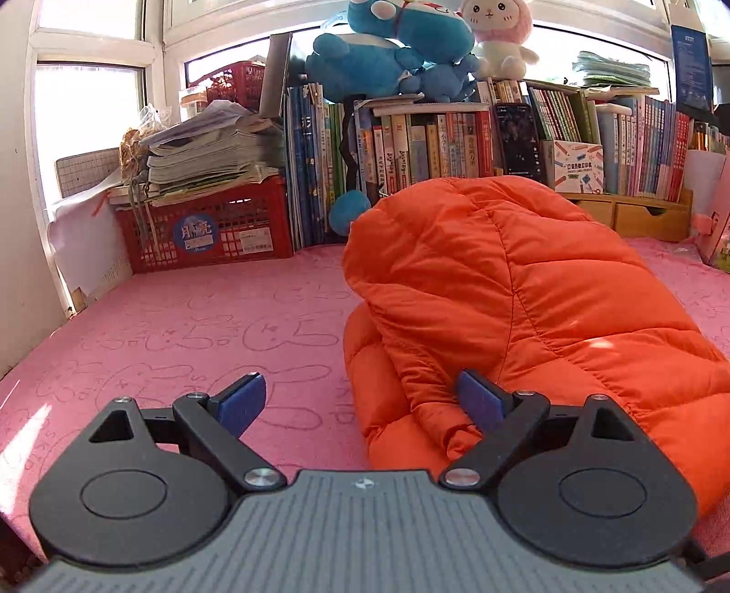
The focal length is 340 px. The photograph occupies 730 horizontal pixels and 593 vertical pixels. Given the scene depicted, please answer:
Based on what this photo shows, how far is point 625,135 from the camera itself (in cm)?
46.2

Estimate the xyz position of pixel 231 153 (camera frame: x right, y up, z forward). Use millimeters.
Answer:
(-203, 218, 463)

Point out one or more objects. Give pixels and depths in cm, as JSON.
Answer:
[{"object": "orange puffer jacket", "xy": [525, 297], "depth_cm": 15.5}]

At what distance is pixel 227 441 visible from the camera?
7.1 cm

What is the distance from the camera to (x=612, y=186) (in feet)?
1.708

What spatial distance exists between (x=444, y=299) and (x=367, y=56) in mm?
491

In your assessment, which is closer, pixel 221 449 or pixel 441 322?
pixel 221 449

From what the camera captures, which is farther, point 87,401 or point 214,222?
point 214,222

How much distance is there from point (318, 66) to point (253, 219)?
290 millimetres

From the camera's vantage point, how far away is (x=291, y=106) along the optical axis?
0.492 meters

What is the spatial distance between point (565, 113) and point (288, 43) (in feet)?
1.741

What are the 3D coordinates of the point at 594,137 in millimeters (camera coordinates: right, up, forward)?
(460, 315, 512)

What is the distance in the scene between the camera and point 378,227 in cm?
19.9

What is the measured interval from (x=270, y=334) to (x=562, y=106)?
2.157 ft

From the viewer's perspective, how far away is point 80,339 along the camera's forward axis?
13.92 inches

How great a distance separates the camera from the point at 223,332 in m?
0.349

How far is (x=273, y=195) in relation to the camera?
1.757ft

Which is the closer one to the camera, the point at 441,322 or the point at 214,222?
the point at 441,322
